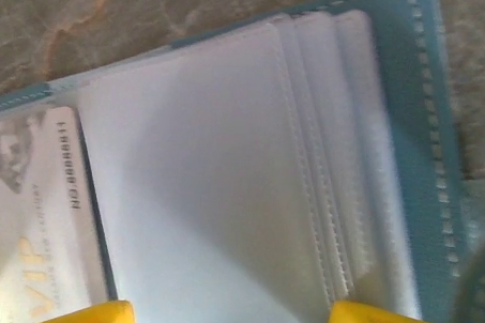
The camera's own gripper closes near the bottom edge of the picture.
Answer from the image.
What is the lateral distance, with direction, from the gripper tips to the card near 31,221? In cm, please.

6.2 centimetres to the left.

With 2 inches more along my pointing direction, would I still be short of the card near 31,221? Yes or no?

No.

